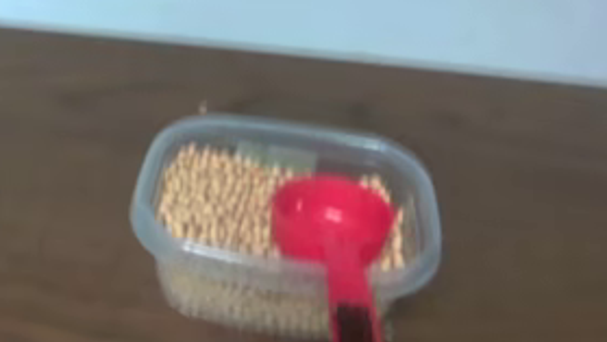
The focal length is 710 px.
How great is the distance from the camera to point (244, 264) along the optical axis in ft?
1.101

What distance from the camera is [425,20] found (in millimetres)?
617

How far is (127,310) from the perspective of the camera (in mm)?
389

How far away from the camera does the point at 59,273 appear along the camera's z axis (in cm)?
40.1

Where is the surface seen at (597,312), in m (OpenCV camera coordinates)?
(0.170, 0.085, 0.454)

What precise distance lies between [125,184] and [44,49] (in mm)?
190

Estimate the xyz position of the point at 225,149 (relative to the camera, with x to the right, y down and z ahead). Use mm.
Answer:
(-48, -13, 423)

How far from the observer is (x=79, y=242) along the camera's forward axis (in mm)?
423

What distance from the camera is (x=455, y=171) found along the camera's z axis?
541 mm

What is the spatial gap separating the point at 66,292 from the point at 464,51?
1.316 feet

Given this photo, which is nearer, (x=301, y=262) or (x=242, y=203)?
(x=301, y=262)

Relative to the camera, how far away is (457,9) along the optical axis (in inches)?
24.14

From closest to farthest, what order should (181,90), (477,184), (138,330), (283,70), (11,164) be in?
(138,330), (11,164), (477,184), (181,90), (283,70)

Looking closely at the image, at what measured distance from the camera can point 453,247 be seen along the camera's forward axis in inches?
18.81

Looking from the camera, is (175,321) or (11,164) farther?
(11,164)

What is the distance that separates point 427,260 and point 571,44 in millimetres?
343

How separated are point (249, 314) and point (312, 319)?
3.3 centimetres

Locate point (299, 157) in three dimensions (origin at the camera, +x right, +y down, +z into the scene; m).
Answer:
(-0.004, -0.007, 0.427)

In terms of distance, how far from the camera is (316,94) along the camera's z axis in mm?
591

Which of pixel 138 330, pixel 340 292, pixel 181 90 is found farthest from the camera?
pixel 181 90

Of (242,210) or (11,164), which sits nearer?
(242,210)

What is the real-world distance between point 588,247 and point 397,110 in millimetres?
174
